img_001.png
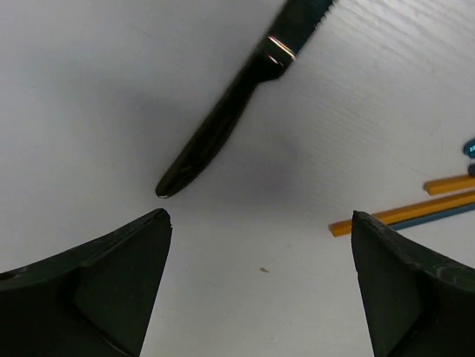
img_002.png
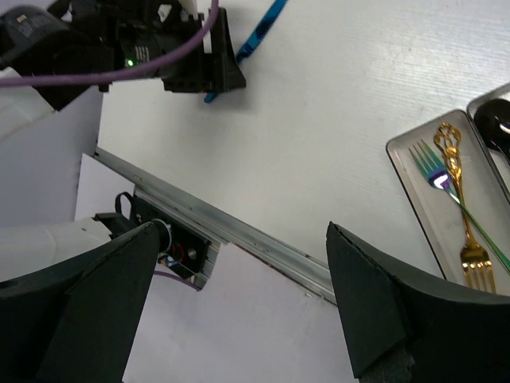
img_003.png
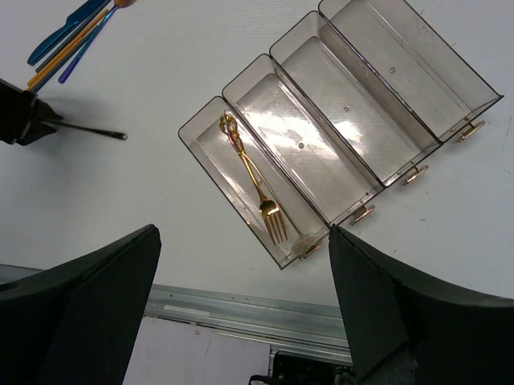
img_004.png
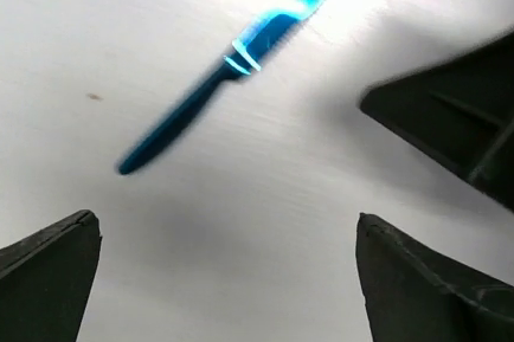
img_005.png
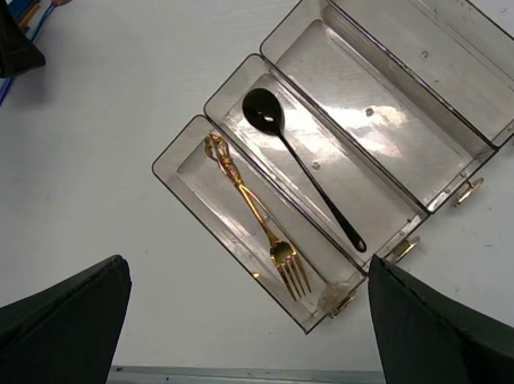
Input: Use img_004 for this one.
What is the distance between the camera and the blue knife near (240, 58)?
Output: 30 cm.
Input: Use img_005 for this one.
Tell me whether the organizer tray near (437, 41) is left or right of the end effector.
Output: Right.
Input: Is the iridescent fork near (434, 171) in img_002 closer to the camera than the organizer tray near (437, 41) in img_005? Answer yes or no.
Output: Yes.
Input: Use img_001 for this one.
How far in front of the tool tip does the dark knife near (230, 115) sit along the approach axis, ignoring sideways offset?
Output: 6 cm.
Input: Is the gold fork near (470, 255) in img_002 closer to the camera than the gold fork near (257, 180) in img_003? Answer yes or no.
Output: Yes.
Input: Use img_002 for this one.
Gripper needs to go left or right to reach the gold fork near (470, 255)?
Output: Right.
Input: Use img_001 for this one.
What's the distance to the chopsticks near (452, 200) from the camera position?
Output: 21 cm.
